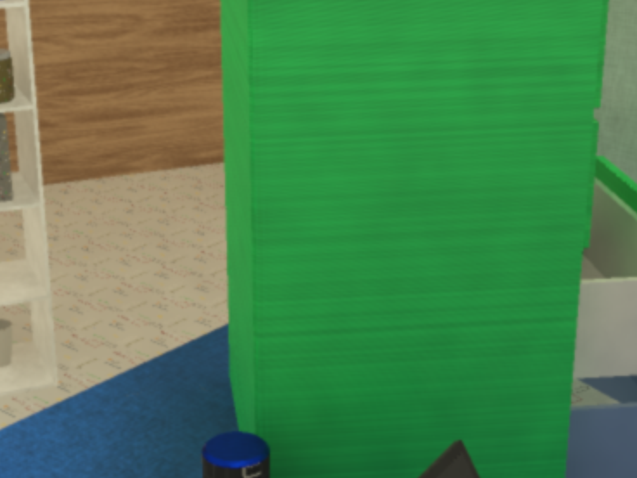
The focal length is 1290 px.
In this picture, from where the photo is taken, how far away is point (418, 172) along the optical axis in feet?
3.932

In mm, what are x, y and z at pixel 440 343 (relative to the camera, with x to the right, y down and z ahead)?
(119, 102, 1264)

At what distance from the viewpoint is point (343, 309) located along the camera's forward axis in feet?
4.056

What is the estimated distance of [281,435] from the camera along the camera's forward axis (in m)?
1.275

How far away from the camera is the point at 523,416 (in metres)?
1.306

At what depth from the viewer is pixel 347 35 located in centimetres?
114.4

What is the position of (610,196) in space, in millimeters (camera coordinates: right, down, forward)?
(342, -50, 1533)

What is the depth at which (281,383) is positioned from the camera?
49.40 inches

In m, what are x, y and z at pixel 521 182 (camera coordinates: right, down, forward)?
(0.190, -0.053, 1.217)

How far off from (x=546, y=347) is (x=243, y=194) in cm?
33.5

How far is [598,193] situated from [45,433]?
72.1 cm

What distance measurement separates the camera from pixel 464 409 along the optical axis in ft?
4.244

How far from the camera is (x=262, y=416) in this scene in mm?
1264

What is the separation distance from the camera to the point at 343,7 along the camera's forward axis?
1135 millimetres

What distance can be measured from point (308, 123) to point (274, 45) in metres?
0.079
